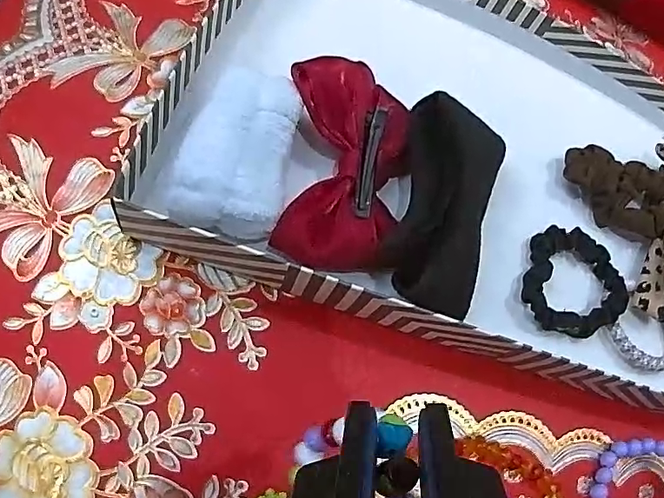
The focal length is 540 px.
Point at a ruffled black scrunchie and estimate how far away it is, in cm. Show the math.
Position in the image: (552, 241)
Endpoints: (539, 234), (598, 330)
Apparent span = sqrt((598 - 539)**2 + (330 - 234)**2) = 113 px
Actual span ~ 6.0 cm
Depth = focal length * actual span / apparent span = 540 * 6.0 / 113 = 28.7 cm
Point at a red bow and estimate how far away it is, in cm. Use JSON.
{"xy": [335, 225], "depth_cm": 23.3}
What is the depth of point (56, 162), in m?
0.220
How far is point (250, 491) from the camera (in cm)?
20.7
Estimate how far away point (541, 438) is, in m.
0.254
